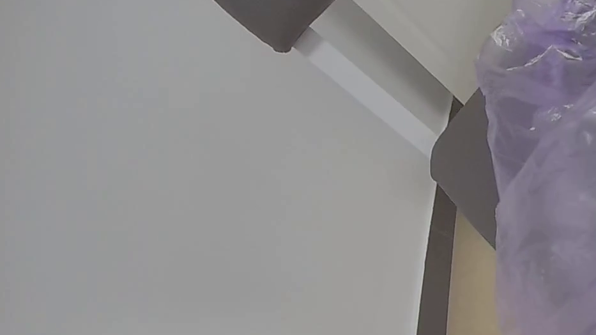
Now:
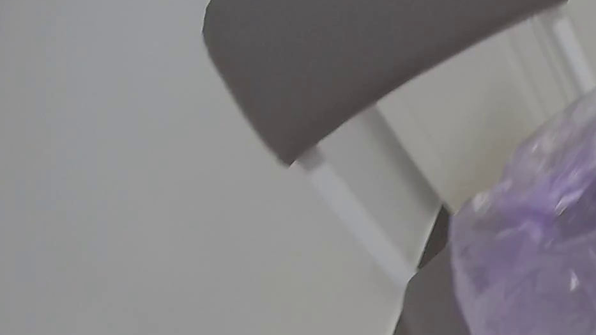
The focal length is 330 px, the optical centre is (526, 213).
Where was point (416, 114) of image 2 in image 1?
[410, 14]
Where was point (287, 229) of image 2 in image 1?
[304, 155]
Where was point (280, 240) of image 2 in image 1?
[299, 168]
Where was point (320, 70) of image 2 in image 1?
out of view
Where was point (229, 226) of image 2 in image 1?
[246, 165]
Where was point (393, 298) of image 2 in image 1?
[423, 203]
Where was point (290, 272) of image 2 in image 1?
[316, 196]
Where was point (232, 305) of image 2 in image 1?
[266, 239]
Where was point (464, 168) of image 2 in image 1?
[468, 56]
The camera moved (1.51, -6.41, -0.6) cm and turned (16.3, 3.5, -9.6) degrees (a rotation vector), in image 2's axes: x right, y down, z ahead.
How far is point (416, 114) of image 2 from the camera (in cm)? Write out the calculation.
In image 1: (410, 14)
Lens distortion: too large to triangulate
Depth ≈ 72.6 cm
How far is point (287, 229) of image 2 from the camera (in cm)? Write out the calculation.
In image 1: (304, 155)
Lens distortion: too large to triangulate
Depth ≈ 63.1 cm
